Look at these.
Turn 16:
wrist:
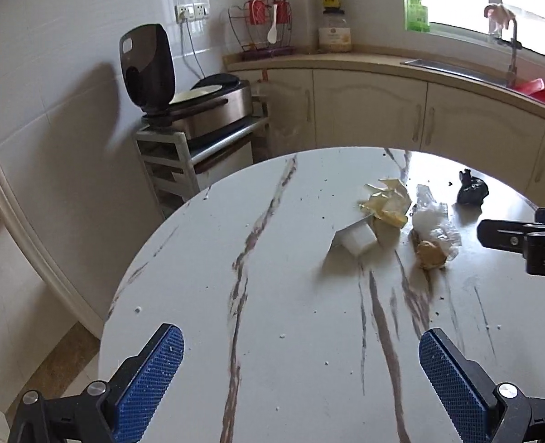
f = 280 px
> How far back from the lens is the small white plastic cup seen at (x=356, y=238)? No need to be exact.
It's roughly 28 cm from the lens.
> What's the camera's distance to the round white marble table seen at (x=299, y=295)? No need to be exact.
Its depth is about 25 cm.
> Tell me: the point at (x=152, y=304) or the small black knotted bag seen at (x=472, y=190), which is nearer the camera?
It's the point at (x=152, y=304).
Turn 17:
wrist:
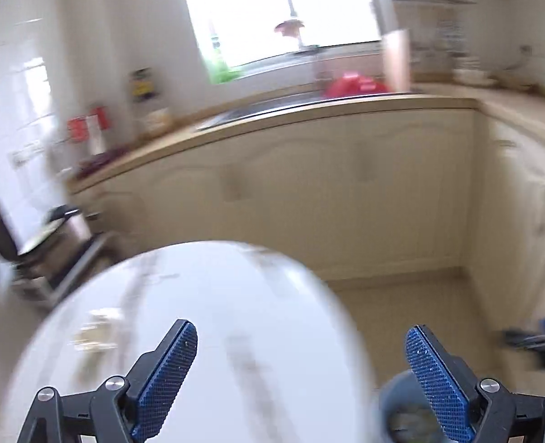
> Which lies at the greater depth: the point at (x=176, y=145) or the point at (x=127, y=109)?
The point at (x=127, y=109) is more distant.
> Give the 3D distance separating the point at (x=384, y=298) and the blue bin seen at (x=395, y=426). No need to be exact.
roughly 59 cm
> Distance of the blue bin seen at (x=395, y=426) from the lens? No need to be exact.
Somewhere near 62 cm.
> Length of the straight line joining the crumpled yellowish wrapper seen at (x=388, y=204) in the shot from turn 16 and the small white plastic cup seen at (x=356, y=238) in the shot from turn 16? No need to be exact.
Approximately 7 cm.
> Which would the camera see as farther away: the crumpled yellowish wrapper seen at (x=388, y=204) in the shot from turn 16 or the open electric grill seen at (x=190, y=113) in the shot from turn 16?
The open electric grill.
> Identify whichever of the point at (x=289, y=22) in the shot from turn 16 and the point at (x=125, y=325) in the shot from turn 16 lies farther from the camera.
That's the point at (x=289, y=22) in the shot from turn 16.
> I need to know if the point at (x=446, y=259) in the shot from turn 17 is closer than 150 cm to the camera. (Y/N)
Y
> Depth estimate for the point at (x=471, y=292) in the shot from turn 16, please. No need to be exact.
I'd say 22 cm.
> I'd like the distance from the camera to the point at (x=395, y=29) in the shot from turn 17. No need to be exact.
109 cm, roughly.
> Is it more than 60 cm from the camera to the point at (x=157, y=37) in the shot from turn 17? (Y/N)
Y
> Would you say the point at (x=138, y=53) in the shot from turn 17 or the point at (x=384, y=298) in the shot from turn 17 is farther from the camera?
The point at (x=138, y=53) in the shot from turn 17, it's more distant.
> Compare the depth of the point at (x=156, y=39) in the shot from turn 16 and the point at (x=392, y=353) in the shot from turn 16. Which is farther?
The point at (x=156, y=39) in the shot from turn 16.
